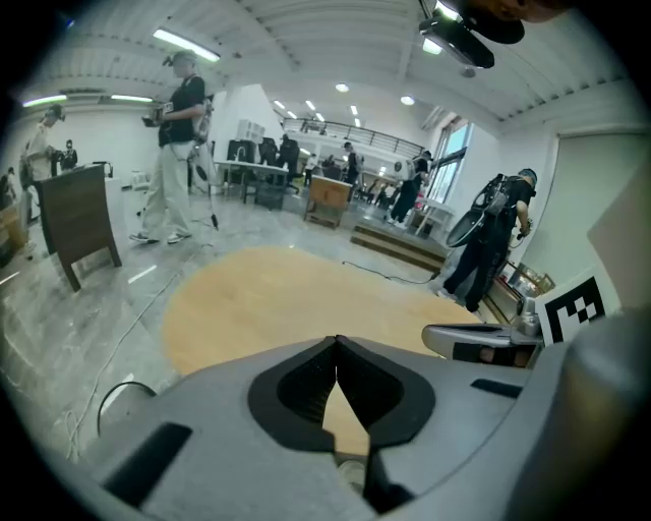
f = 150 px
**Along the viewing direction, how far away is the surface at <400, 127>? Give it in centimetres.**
roughly 397.0 centimetres

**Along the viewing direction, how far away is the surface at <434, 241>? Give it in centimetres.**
roughly 295.6 centimetres

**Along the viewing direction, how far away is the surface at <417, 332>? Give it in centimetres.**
roughly 34.8 centimetres

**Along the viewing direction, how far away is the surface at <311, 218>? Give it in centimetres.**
roughly 267.8 centimetres

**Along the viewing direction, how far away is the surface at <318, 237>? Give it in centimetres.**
roughly 203.1 centimetres

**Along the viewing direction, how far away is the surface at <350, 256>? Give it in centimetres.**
roughly 175.8 centimetres

